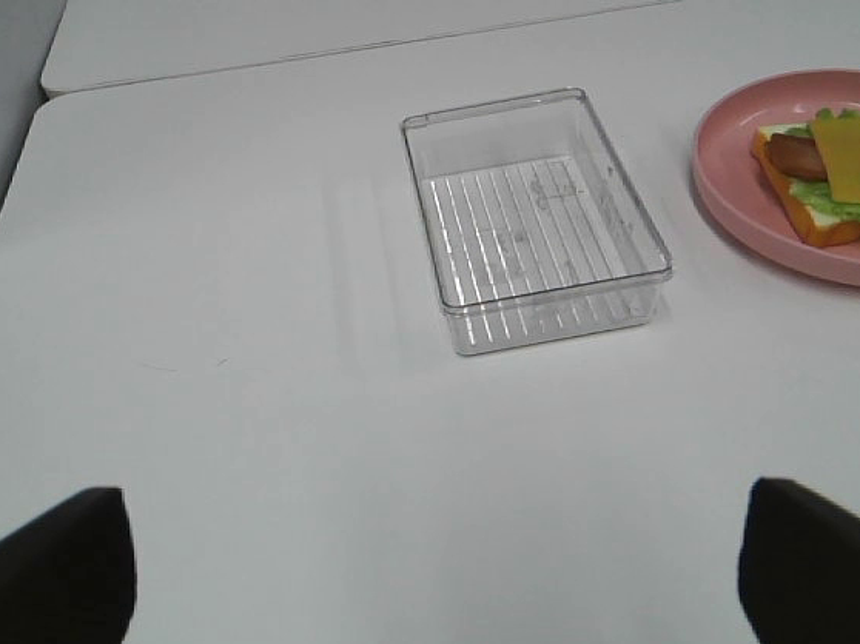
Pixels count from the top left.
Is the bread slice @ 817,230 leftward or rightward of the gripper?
To bring the tool in line with the bread slice @ 817,230, nudge it right.
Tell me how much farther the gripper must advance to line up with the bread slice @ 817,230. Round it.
In the pointing direction, the distance still to close between the jaws and the bread slice @ 817,230 is 35 centimetres.
